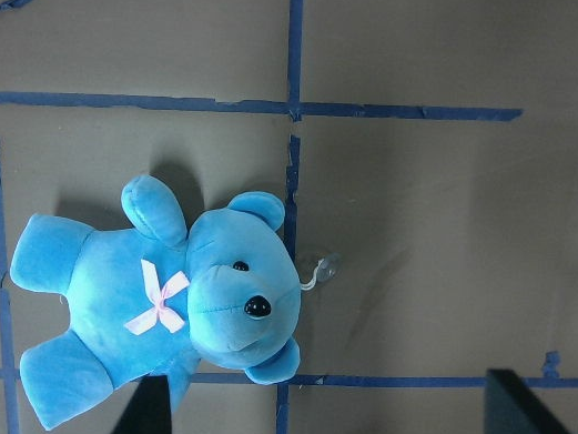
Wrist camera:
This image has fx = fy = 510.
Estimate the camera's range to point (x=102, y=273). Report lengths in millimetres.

383 millimetres

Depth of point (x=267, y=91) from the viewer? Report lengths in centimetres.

40.4 centimetres

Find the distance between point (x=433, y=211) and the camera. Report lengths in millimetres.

431 millimetres

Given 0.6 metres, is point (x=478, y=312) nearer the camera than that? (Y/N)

Y

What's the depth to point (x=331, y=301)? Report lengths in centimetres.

44.8 centimetres

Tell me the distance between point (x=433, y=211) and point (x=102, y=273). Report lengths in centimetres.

26.8 centimetres

